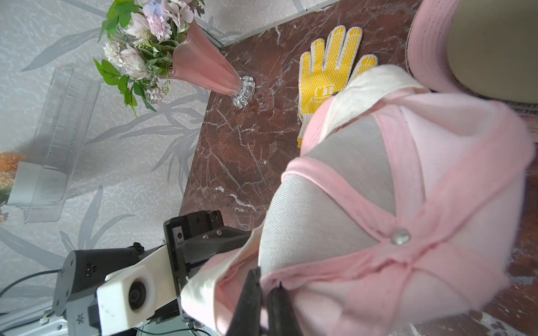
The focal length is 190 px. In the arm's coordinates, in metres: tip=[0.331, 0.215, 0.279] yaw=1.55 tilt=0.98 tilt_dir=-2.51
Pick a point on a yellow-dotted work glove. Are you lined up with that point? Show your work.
Yellow-dotted work glove: at (326, 65)
Spot straight below the gripper: (381, 242)
Offset right in the image ≈ -0.054 m
Offset up in the image ≈ 0.318 m
Image right, in the arm's axes = (cos(yaw), sin(yaw)) = (cos(1.55), sin(1.55)) = (0.021, 1.000)
Image up, in the arm's axes = (-sin(yaw), cos(yaw)) = (-1.000, 0.021)
Move = offset right × image right + offset up × image up = -0.054 × (0.021, 1.000) + 0.318 × (-1.000, 0.021) = (-0.319, -0.047) m
Goal = tip + move = (0.331, 0.215) + (-0.319, -0.047) = (0.012, 0.168) m
Length of the move = √((-0.319)² + (-0.047)²) = 0.322 m
Lined up (within 0.02 m)? 0.322 ≥ 0.02, so no
